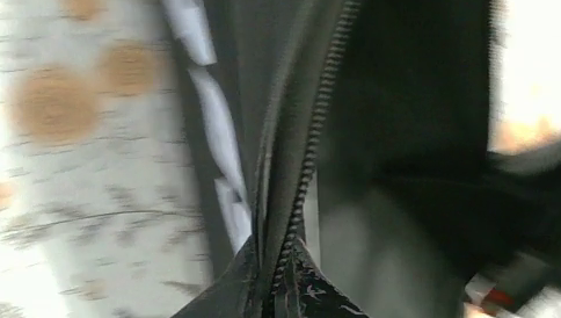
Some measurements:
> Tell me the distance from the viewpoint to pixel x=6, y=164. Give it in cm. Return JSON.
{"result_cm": 23.7}
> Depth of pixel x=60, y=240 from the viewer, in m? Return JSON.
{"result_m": 0.248}
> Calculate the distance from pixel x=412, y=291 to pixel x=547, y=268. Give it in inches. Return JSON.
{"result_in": 3.3}
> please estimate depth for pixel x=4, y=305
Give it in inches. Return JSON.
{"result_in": 9.3}
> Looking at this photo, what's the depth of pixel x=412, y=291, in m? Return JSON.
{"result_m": 0.282}
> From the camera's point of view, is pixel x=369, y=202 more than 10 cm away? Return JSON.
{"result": true}
